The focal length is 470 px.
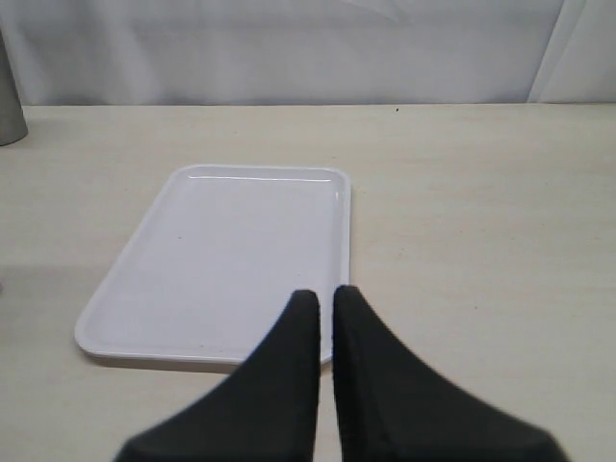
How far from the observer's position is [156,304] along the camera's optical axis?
0.391 m

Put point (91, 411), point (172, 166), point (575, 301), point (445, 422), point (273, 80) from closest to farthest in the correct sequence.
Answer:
point (445, 422) < point (91, 411) < point (575, 301) < point (172, 166) < point (273, 80)

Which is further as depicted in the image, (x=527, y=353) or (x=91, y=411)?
(x=527, y=353)

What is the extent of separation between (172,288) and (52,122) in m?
0.446

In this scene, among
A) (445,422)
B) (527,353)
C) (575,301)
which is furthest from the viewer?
(575,301)

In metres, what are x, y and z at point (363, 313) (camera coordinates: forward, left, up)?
(0.099, -0.012, -0.021)

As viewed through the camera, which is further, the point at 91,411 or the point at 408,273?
the point at 408,273

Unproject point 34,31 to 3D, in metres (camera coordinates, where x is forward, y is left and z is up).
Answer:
(0.691, 0.393, 0.261)

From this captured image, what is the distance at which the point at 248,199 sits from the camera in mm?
525

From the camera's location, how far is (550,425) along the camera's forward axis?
0.994ft

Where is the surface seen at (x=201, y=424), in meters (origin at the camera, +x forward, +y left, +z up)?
(0.059, 0.013, -0.026)

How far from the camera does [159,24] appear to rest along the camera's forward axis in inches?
26.68

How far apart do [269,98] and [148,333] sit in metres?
0.473

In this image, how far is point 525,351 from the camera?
0.352m

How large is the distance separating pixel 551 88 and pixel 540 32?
9.1 centimetres

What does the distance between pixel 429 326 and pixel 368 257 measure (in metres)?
0.092

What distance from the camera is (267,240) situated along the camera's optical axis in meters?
0.463

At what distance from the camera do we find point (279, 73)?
720 millimetres

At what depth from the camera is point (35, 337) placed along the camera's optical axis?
1.197 ft

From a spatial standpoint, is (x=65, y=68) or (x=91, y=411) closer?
(x=91, y=411)

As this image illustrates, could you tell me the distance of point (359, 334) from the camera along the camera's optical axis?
0.090 meters

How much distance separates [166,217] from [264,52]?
12.79 inches

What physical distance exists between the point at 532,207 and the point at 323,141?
27.5cm
